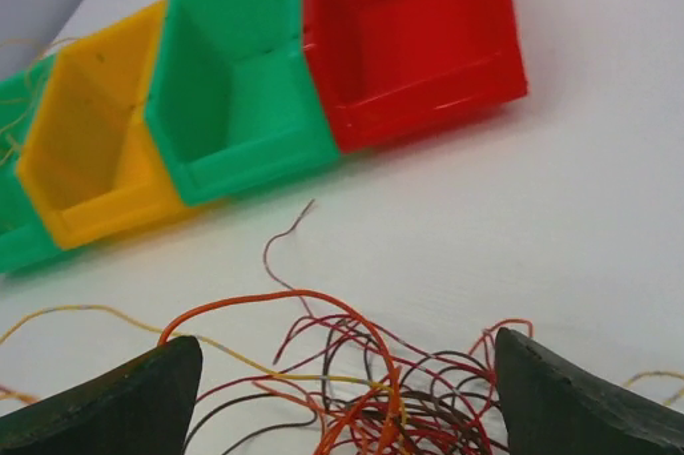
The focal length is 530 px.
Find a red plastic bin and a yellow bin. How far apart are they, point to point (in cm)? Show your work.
Red plastic bin: pixel (410, 36), depth ≈ 39.9 cm
Yellow bin: pixel (91, 172), depth ≈ 44.8 cm
Difference across the image ≈ 28.5 cm
Depth difference = 44.8 − 39.9 = 4.9 cm
Straight-line distance = √(difference across the image² + depth difference²) = √(28.5² + 4.9²) = 28.9 cm
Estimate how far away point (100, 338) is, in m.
0.384
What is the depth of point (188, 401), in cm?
13.8
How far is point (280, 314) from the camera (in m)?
0.331
